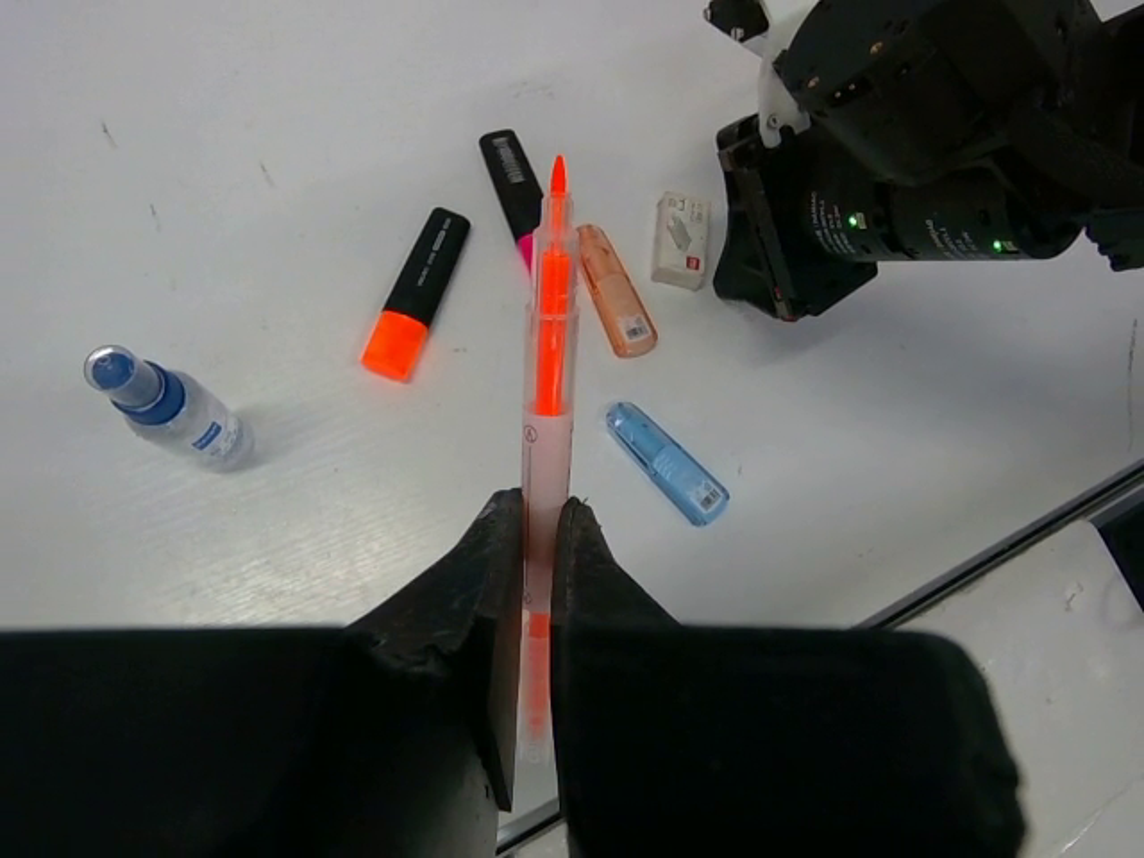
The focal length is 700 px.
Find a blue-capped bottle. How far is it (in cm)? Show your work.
Position in the image: (168, 410)
Opposite edges: (151, 439), (184, 374)
Size in pixels = √((184 − 151)² + (439 − 374)²) = 73 px
Physical size ≈ 2.9 cm
Depth = focal length × physical size ÷ size in pixels = 700 × 2.9 ÷ 73 = 27.8 cm
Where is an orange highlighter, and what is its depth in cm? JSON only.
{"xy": [549, 353], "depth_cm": 12.6}
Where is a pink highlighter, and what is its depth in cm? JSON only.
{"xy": [510, 170], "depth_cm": 41.5}
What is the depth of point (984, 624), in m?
0.415
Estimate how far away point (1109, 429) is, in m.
0.468
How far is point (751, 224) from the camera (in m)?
0.333
